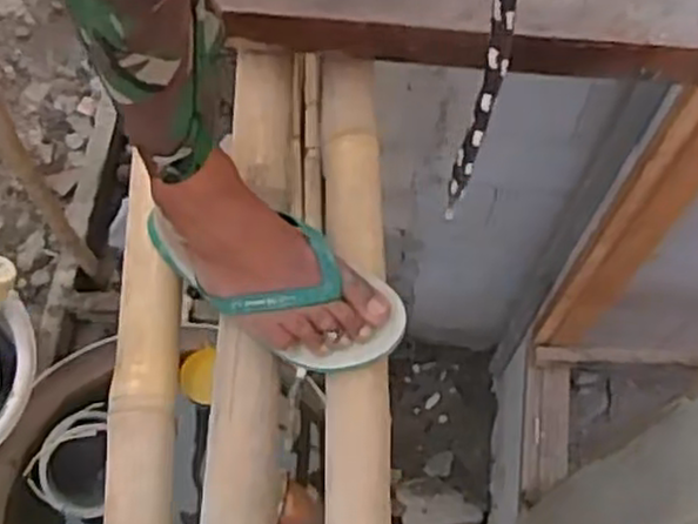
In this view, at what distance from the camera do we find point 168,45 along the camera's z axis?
664 millimetres

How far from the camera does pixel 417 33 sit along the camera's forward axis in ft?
2.957

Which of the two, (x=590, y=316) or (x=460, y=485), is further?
(x=460, y=485)

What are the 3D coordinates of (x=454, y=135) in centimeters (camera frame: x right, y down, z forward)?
(21.0, -25.3, 176.9)

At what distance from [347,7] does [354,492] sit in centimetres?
48.5

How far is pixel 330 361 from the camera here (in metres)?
0.807

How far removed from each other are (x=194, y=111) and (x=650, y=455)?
83.2cm

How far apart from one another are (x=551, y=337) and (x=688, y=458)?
110.0 centimetres

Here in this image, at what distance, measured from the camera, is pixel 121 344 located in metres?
0.822

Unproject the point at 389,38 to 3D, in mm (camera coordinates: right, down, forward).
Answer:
(41, -231, 911)

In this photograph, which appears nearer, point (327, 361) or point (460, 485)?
point (327, 361)

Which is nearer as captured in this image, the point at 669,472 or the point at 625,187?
the point at 669,472

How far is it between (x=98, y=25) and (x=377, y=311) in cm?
34.7

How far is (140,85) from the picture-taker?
677 millimetres

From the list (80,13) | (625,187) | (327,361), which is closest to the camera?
(80,13)

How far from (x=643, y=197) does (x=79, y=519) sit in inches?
74.30

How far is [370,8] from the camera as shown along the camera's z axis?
2.932 ft

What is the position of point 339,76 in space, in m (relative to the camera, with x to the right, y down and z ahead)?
(-0.011, -0.198, 0.943)

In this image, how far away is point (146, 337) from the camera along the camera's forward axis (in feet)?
2.676

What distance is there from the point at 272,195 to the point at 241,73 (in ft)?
0.512

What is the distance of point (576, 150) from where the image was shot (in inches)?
68.65

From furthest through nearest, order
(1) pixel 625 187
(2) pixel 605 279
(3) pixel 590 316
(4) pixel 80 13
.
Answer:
(3) pixel 590 316
(2) pixel 605 279
(1) pixel 625 187
(4) pixel 80 13

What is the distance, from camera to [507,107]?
5.523 feet
